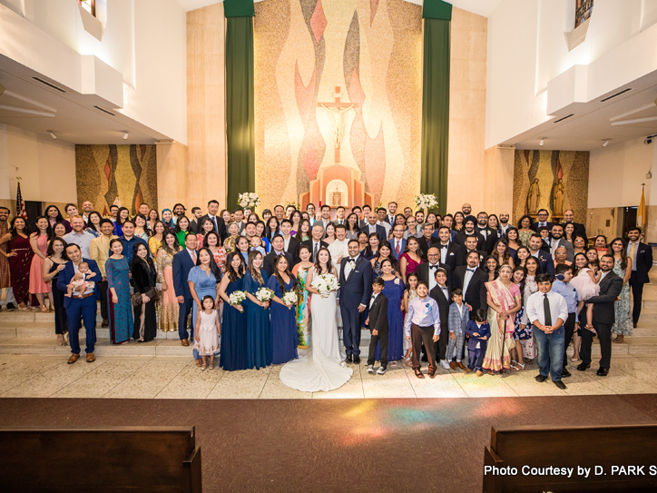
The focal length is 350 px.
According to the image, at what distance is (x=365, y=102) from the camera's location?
40.7 ft

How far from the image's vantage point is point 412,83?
12339 mm

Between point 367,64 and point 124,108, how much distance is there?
7.88 metres

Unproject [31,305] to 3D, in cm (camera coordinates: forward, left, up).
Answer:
(653, 529, -105)

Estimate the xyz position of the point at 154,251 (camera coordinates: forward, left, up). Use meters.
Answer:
(5.82, 2.79, -0.07)

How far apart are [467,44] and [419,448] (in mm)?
12747

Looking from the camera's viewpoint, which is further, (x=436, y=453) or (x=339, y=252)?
(x=339, y=252)

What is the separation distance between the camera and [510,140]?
10.5 meters

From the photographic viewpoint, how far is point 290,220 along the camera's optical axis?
22.1 feet

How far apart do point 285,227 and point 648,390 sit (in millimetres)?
5451

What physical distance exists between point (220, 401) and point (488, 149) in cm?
1111

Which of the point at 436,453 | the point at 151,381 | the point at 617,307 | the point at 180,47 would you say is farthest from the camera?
the point at 180,47

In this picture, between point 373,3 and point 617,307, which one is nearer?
point 617,307

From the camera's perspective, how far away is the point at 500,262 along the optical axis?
508cm

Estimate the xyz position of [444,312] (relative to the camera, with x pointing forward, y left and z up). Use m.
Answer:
(4.74, -1.57, -0.90)

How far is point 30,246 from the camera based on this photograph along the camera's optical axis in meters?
6.52

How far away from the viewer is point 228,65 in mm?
11822

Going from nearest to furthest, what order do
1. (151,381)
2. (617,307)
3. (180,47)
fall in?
(151,381), (617,307), (180,47)

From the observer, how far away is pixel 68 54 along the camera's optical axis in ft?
22.2

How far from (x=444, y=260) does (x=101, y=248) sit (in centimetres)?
539

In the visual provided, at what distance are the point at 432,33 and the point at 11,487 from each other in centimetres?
1392

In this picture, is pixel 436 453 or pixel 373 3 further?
pixel 373 3

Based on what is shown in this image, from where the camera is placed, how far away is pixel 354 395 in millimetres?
4159
